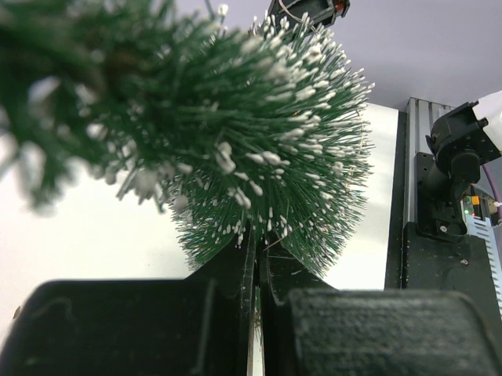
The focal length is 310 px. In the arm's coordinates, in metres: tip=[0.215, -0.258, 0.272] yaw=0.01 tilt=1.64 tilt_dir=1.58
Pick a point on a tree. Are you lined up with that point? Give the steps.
Tree: at (274, 141)
Spot straight below the gripper: (256, 227)
Gap right in the picture ~ 0.004 m
Gap up in the picture ~ -0.013 m (measured parallel to the ground, though from here the point appears above the landing spot)
Picture right, in the arm's axes = (cos(yaw), sin(yaw)) = (cos(0.01), sin(0.01)) = (1.000, 0.010)
Picture up, in the arm's axes = (-sin(yaw), cos(yaw)) = (-0.010, 1.000)
Move = gap right * picture right + gap up * picture up = 0.004 * (1.000, 0.010) + (-0.013) * (-0.010, 1.000) = (0.004, -0.013) m
New position = tip + move = (0.215, -0.258) + (0.004, -0.013) = (0.219, -0.271) m
Distance to move = sqrt(0.004**2 + (-0.013)**2) = 0.014 m
Lined up (within 0.02 m)? 0.014 < 0.02, so yes
